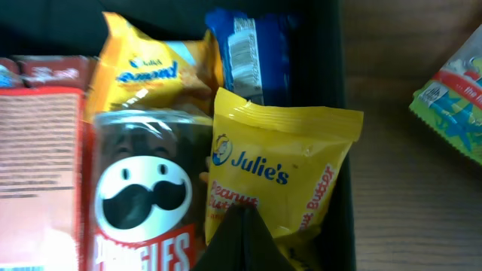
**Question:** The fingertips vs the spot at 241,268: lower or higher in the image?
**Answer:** In the image, the fingertips appear higher than the spot at 241,268.

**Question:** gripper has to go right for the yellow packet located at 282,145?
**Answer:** Yes.

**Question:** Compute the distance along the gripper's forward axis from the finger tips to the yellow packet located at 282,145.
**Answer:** Looks like 0.5 in.

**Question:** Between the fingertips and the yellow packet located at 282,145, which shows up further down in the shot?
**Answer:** In the shot, the fingertips appear further down.

